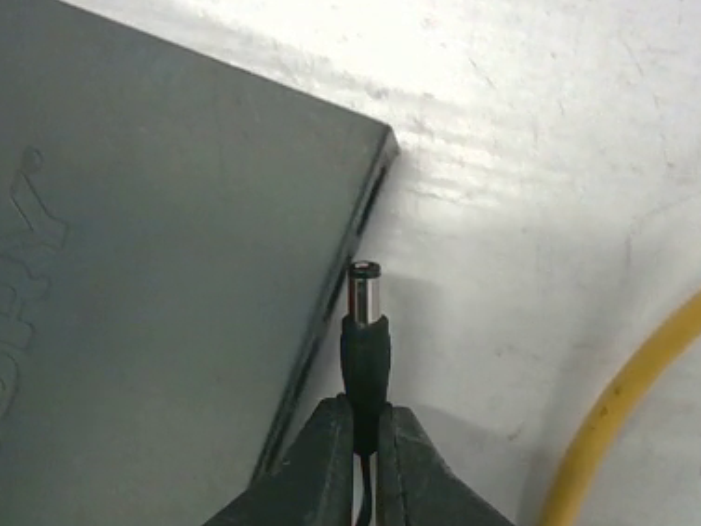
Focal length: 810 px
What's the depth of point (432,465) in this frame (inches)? 4.2 inches
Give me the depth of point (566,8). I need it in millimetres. 150 millimetres
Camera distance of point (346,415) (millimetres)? 134 millimetres
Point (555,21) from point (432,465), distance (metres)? 0.087 metres
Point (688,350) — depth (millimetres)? 147 millimetres
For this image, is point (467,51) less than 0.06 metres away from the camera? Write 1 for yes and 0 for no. 0
